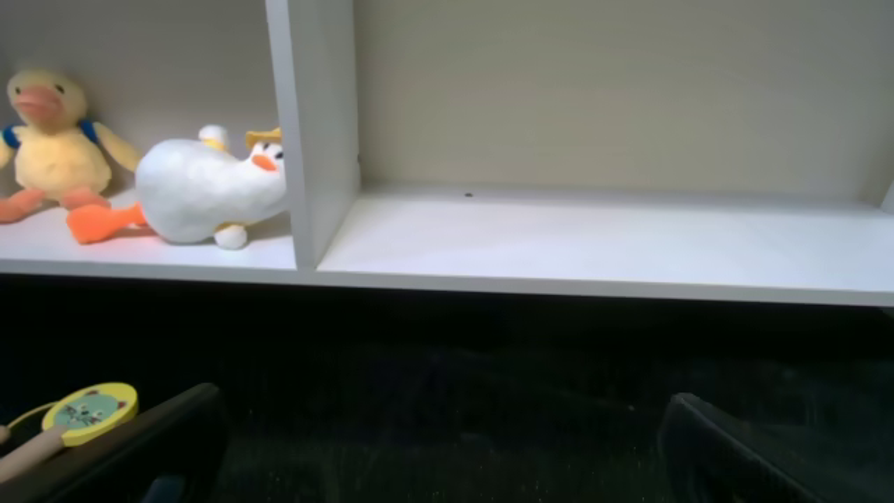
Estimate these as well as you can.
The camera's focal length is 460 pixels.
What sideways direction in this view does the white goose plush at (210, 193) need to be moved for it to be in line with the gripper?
right
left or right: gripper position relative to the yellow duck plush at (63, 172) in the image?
right
